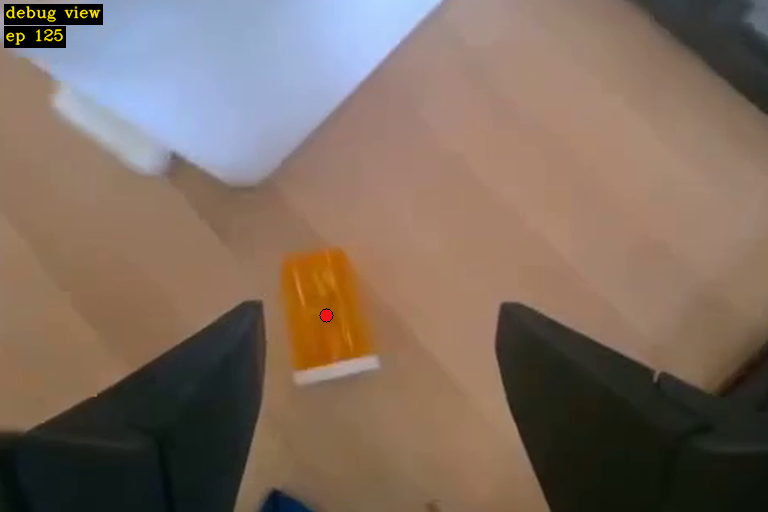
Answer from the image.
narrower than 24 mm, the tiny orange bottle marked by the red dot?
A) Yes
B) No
B

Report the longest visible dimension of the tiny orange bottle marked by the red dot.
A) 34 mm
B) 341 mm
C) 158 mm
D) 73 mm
D

